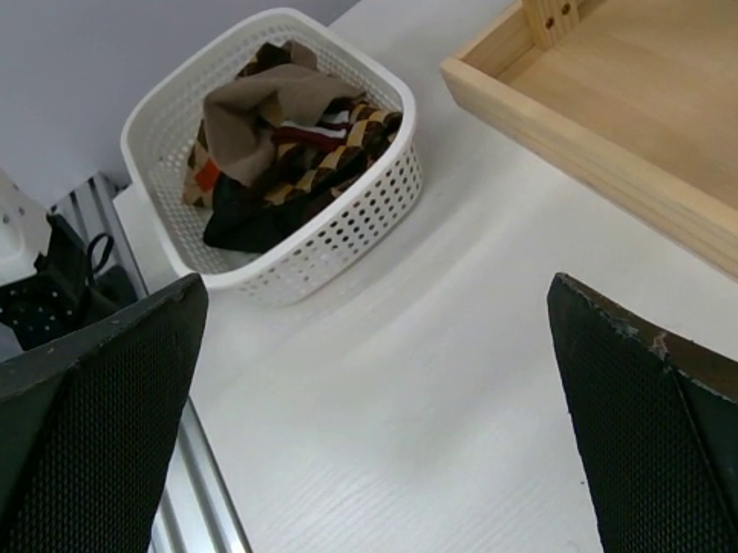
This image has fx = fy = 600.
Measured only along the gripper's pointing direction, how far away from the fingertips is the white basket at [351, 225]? 20.9 centimetres
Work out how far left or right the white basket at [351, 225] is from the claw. Left by 2.6 centimetres
